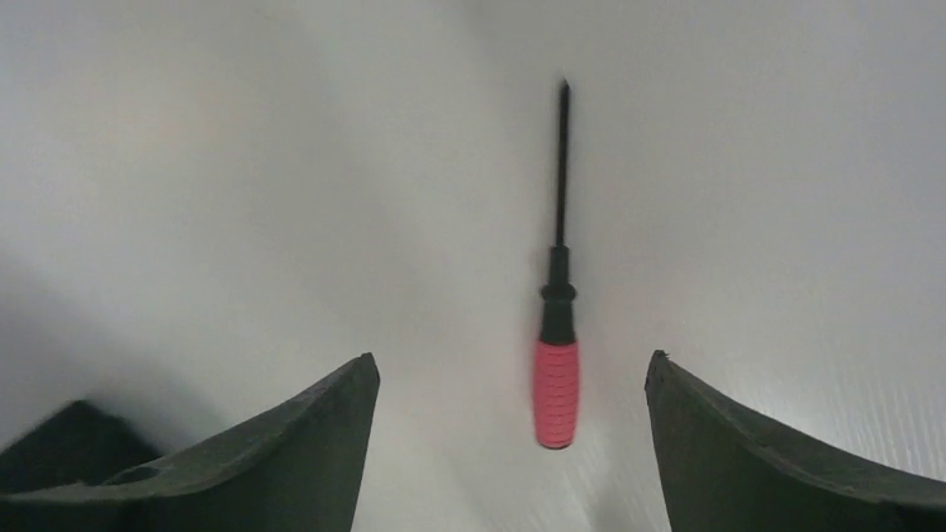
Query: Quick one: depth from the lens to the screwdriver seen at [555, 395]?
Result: around 25.7 centimetres
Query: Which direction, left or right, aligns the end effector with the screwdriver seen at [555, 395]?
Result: right
